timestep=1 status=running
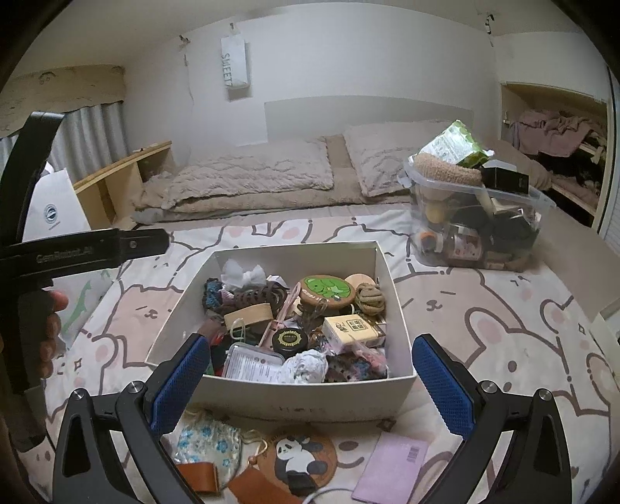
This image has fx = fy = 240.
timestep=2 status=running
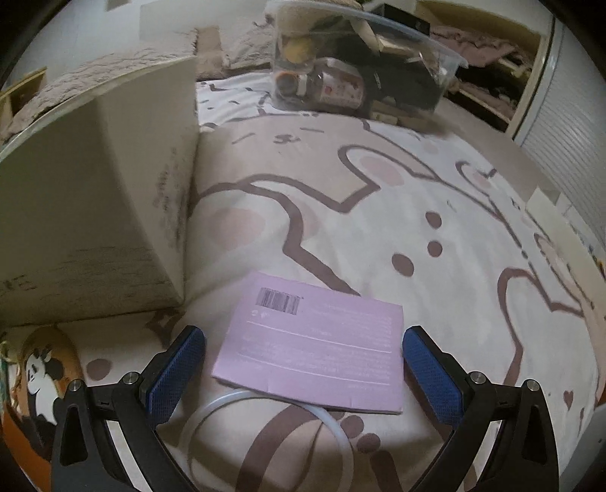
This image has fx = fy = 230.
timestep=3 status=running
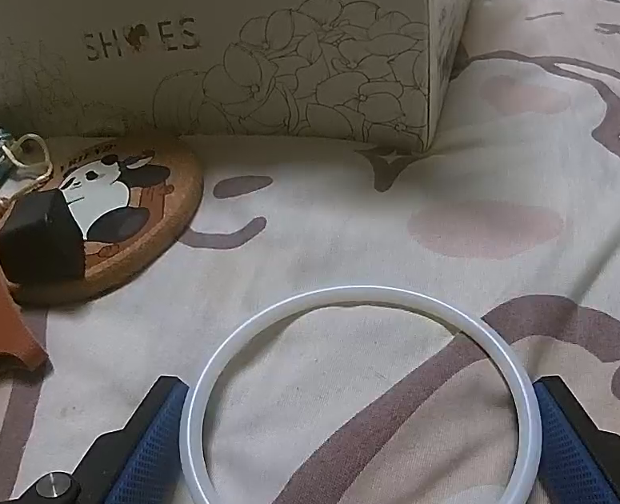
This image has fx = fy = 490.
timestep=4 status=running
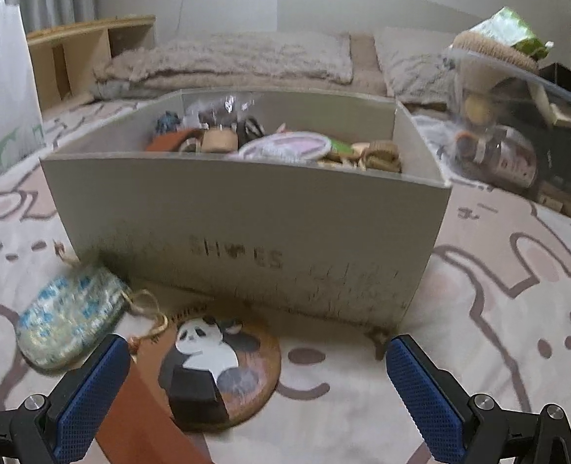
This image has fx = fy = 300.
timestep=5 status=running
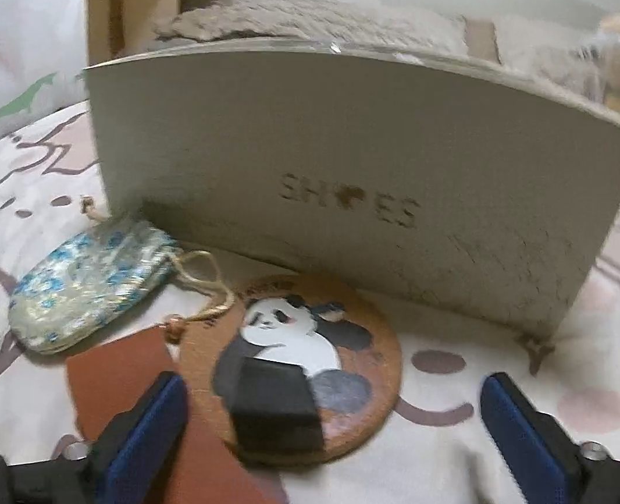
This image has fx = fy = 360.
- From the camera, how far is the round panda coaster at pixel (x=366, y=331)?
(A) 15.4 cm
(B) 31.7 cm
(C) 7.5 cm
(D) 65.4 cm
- A
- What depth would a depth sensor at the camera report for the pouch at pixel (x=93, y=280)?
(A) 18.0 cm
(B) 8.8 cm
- A
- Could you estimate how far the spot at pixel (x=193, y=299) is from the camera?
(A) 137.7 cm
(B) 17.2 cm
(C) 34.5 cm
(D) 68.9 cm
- B
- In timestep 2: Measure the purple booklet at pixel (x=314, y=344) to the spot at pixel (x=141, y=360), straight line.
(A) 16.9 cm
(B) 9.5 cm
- B
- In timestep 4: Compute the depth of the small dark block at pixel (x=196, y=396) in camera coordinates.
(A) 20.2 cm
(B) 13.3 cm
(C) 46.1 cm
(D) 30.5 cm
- B
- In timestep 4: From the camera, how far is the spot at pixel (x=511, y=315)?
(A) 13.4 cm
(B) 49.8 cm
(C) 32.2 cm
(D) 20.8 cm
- D
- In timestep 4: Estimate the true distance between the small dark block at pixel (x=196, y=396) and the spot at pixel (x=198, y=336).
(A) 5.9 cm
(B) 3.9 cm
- A
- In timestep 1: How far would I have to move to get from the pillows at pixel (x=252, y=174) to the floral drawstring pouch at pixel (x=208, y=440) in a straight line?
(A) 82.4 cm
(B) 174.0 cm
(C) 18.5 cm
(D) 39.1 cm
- A
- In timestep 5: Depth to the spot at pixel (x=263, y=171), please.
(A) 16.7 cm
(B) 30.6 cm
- A
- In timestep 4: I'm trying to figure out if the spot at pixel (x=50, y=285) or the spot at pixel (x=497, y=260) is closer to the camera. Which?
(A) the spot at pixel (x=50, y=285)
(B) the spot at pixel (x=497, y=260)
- A
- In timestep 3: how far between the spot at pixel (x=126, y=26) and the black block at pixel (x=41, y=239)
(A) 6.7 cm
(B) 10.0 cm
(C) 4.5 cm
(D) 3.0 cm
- B
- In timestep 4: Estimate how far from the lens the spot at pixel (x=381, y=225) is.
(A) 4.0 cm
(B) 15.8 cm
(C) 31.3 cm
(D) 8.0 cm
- B
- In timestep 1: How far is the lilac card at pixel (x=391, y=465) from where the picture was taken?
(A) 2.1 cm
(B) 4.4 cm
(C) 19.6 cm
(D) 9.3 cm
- C
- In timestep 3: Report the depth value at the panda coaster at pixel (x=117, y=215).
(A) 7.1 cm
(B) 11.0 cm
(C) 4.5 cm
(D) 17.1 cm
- D
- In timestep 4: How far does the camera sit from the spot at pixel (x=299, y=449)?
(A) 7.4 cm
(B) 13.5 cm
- B
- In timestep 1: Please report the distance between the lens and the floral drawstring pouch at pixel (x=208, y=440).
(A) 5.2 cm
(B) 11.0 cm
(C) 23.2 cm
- C
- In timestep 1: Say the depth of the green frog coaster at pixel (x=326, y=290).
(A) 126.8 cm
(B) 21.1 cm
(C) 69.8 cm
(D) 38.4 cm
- D
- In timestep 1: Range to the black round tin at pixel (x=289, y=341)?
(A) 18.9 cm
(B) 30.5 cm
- B
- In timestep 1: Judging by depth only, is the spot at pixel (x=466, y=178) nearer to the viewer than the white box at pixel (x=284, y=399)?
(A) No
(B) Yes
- A
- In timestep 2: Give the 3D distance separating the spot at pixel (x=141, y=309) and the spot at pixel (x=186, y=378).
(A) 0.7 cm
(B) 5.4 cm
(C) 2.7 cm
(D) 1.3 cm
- B
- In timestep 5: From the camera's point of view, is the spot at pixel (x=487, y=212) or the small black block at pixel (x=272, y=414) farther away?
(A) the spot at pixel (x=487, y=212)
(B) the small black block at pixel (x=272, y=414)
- A
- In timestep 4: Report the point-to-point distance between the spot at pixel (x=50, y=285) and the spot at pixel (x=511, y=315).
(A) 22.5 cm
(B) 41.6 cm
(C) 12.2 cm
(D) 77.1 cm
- B
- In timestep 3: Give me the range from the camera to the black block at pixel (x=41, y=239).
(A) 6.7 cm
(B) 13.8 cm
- B
